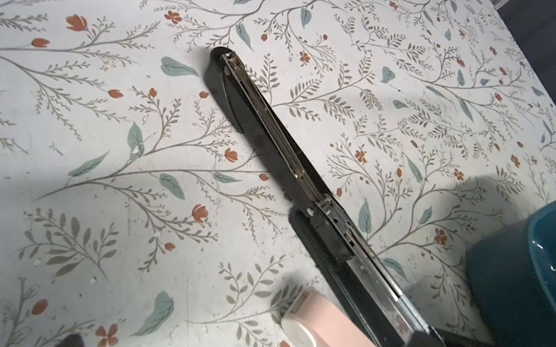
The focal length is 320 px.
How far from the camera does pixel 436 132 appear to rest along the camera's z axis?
0.40m

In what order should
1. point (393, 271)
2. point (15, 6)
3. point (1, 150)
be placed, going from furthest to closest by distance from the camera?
point (393, 271) → point (15, 6) → point (1, 150)

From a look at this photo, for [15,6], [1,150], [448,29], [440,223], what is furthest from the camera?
[448,29]

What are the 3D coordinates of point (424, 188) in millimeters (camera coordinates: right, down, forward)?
(148, 14, 353)

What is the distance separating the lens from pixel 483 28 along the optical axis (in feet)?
1.95

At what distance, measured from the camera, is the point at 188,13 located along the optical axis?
0.29 metres

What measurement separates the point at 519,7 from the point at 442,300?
0.66 meters

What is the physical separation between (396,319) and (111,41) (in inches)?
11.51

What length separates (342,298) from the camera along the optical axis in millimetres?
256

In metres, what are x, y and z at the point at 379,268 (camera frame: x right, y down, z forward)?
(0.071, 0.064, 0.245)

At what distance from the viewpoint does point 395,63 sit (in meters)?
0.42

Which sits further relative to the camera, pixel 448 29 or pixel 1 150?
pixel 448 29

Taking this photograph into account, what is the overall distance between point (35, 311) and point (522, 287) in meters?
0.34

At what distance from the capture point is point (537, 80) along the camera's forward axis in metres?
0.60

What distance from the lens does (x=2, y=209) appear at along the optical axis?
0.561ft

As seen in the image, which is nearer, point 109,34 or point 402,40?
point 109,34

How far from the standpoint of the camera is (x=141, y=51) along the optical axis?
0.834 feet

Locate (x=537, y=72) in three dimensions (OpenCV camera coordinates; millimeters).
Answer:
(495, -183, 676)

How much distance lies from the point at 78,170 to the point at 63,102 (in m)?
0.05

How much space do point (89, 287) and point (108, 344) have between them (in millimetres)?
31

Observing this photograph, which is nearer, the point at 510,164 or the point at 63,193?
the point at 63,193

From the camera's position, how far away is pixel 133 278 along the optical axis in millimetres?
192

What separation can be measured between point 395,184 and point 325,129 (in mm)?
87
